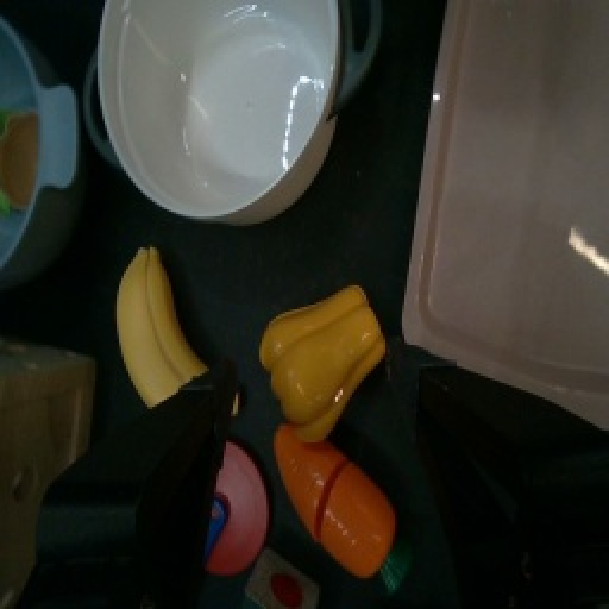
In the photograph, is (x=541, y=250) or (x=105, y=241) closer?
(x=541, y=250)

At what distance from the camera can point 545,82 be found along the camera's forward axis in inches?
7.57

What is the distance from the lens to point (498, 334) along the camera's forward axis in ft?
0.65

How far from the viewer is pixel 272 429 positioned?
0.23 metres

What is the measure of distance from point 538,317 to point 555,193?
0.161 feet

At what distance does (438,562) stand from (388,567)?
2.9cm

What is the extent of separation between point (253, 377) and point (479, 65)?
0.603ft

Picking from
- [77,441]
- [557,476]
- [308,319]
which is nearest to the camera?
[557,476]

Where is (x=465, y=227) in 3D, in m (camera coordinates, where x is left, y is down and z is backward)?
(-0.087, -0.033, -0.202)

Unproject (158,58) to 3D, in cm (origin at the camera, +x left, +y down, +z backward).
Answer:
(8.7, -11.1, -21.9)

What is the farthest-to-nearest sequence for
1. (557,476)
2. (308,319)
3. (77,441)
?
(77,441) > (308,319) > (557,476)

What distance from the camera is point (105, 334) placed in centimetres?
25.3

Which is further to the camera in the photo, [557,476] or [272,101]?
[272,101]

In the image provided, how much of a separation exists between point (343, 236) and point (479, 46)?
0.10 m

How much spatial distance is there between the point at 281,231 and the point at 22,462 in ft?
0.58

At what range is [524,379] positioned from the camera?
0.19m

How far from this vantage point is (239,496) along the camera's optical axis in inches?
8.80

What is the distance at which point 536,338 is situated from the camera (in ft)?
0.64

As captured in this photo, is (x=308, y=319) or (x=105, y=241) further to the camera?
(x=105, y=241)

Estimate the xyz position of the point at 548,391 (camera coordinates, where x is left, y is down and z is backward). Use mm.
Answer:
(-125, 32, -191)

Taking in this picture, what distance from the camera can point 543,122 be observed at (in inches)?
7.59

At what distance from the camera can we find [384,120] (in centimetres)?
21.1
